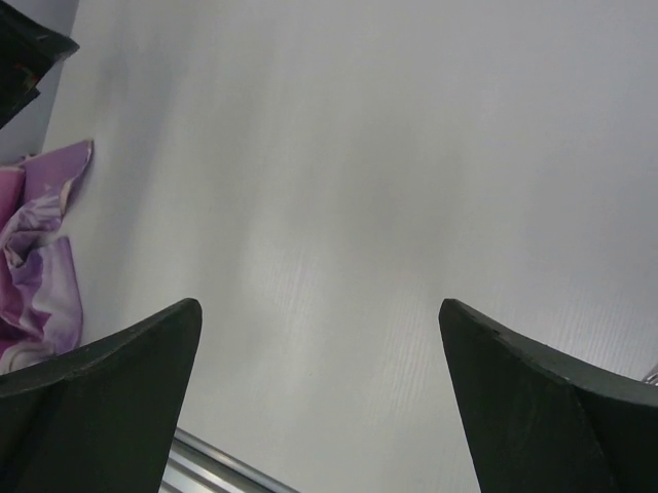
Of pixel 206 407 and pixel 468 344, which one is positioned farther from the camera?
pixel 206 407

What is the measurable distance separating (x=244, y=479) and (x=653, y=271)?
1.498 ft

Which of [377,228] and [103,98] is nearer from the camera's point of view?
[377,228]

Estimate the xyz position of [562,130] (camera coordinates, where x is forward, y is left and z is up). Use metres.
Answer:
(0.367, -0.215, 0.110)

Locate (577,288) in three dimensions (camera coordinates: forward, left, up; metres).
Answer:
(0.350, -0.218, -0.033)

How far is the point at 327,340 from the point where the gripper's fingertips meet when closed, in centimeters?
29.2

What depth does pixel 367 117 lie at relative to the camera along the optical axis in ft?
1.434

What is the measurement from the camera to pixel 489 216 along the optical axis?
0.383m

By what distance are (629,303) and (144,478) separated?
384 millimetres

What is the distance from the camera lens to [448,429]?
0.379 metres

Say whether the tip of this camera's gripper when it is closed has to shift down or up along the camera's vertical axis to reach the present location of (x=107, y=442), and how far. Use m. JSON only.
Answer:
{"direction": "down", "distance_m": 0.021}

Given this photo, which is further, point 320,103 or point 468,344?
point 320,103

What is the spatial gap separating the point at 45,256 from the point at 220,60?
39.4 cm

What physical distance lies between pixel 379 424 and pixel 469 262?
184 millimetres

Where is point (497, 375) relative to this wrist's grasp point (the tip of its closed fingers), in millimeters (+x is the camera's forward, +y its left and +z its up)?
(-48, -46, -12)

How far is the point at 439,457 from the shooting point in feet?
1.246

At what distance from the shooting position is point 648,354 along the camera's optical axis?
330 millimetres

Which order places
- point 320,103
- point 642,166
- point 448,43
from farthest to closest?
point 320,103 → point 448,43 → point 642,166

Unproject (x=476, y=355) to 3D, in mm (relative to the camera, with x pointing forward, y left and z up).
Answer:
(115, -42, -30)

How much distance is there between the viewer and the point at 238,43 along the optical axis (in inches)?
20.13

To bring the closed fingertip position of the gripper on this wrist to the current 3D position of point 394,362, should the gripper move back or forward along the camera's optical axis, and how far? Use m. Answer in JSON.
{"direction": "forward", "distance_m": 0.254}

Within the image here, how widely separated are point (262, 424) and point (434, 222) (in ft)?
0.952

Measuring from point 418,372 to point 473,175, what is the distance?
0.200 meters

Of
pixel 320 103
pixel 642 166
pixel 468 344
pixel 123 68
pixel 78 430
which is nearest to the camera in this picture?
pixel 78 430

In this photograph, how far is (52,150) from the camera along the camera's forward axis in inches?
24.53

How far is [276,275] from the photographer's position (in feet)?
1.493

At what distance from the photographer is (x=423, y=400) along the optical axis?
15.35 inches
